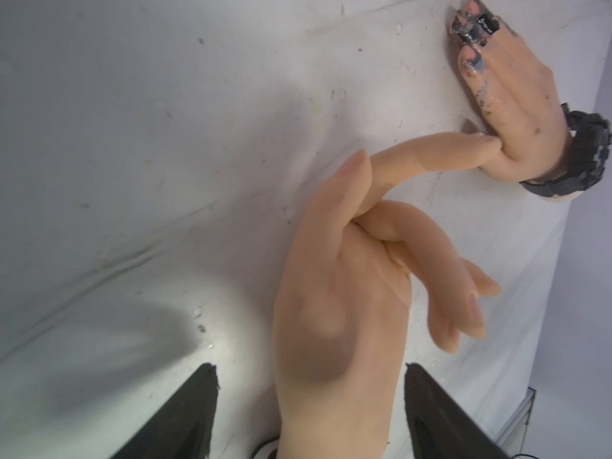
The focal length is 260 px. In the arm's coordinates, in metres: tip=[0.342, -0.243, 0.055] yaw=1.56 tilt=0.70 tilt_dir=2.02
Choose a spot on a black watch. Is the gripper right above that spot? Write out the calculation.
Black watch: at (588, 150)
Going straight down, the gripper lands at: (314, 378)
Gap right in the image: about 0.271 m
Gap up in the image: about 0.089 m
Image right, in the arm's axes = (cos(yaw), sin(yaw)) = (cos(1.56), sin(1.56)) = (0.011, 1.000)
Image up, in the arm's axes = (-sin(yaw), cos(yaw)) = (-1.000, 0.011)
Move = gap right * image right + gap up * image up = 0.271 * (0.011, 1.000) + 0.089 * (-1.000, 0.011) = (-0.086, 0.272) m
New position = tip + move = (0.342, -0.243) + (-0.086, 0.272) = (0.256, 0.029) m
Length of the move = sqrt((-0.086)^2 + 0.272^2) = 0.285 m
Lined up (within 0.02 m)? 0.285 >= 0.02, so no
